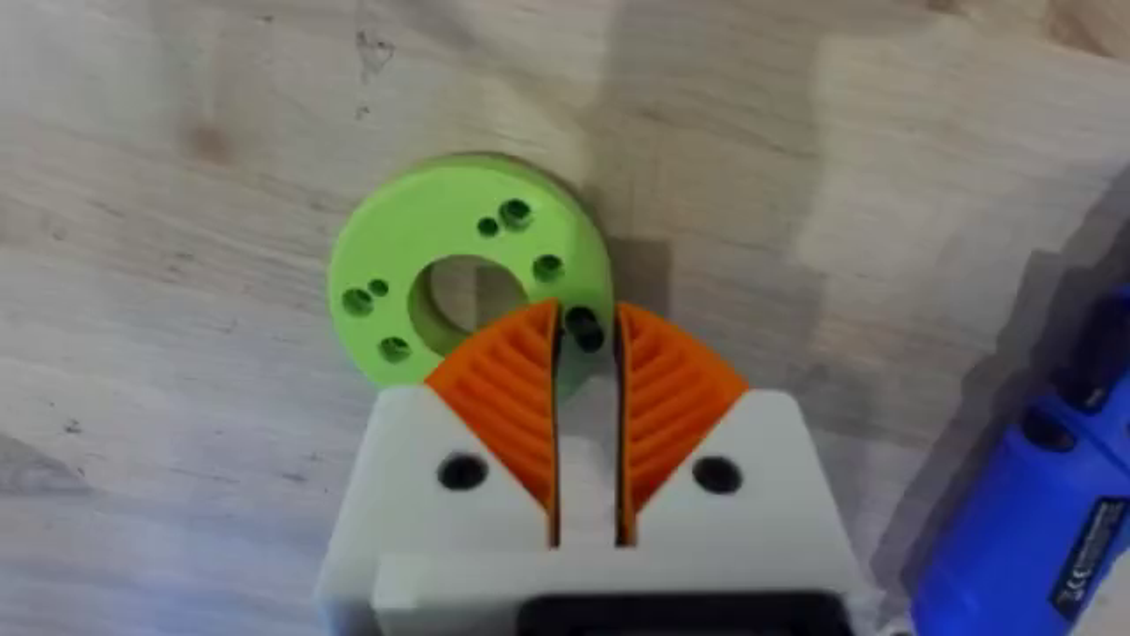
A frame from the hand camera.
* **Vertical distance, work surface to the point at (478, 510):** 4.7 inches
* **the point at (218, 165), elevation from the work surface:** 0.0 inches
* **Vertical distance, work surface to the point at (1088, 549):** 1.7 inches
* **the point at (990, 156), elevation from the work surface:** 0.0 inches
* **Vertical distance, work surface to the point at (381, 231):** 0.8 inches
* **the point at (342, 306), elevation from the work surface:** 0.8 inches
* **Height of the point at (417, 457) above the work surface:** 4.3 inches
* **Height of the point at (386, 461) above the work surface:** 4.3 inches
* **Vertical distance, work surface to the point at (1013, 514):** 1.3 inches
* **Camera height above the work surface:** 7.9 inches
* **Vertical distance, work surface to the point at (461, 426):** 3.9 inches
